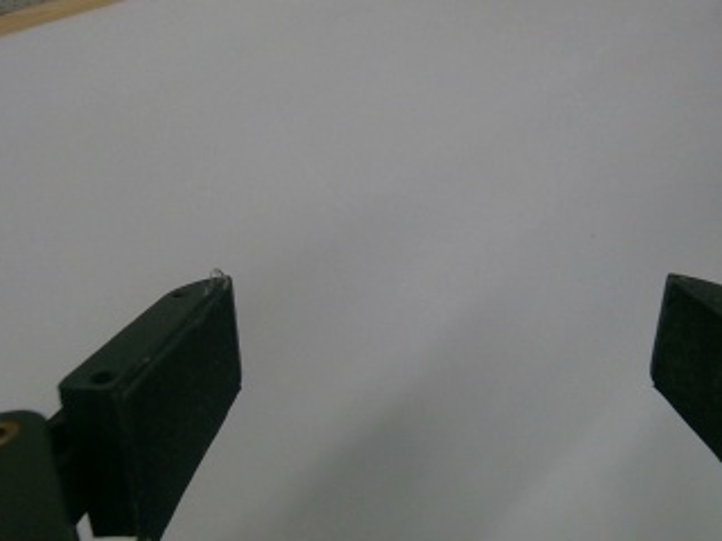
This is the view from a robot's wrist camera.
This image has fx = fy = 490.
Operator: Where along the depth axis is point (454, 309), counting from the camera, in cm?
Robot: I'd estimate 17.6 centimeters.
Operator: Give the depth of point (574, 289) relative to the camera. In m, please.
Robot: It's roughly 0.177 meters from the lens.
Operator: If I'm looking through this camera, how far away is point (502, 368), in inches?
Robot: That's 6.3 inches.
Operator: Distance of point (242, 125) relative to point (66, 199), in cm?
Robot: roughly 8.6 centimeters
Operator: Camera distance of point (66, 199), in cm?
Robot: Looks like 22.4 centimeters.
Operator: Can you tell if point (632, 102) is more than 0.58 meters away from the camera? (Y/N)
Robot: N
